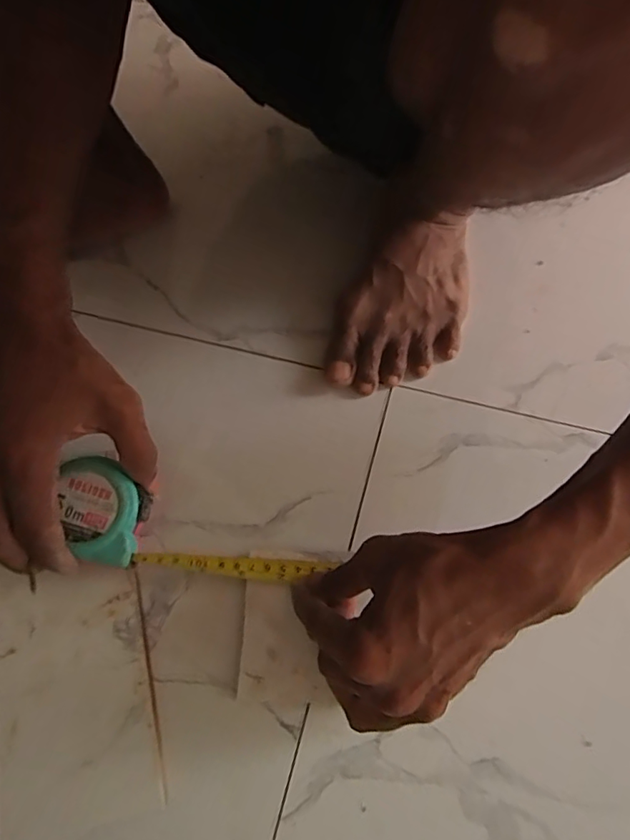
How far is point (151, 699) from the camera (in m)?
0.310
